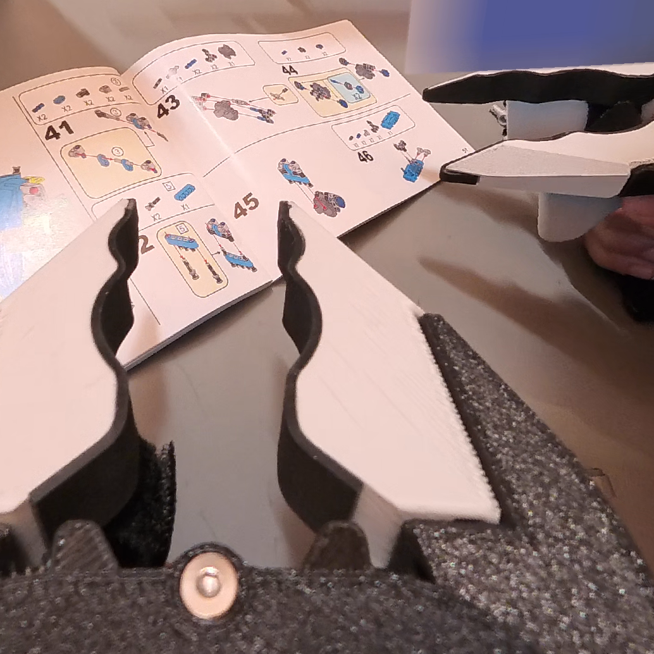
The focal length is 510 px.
1. Camera distance of the spot at <482, 232>?
0.301 meters.
2. If you stretched a string from the spot at <421, 424> straight to the spot at <74, 312>, how long would it be?
0.060 meters.
3. If you stretched a string from the spot at <482, 232> straight to the spot at <183, 505>, how long would it be?
0.216 meters.
4. Depth to the spot at <74, 312>, please.
0.085 meters.
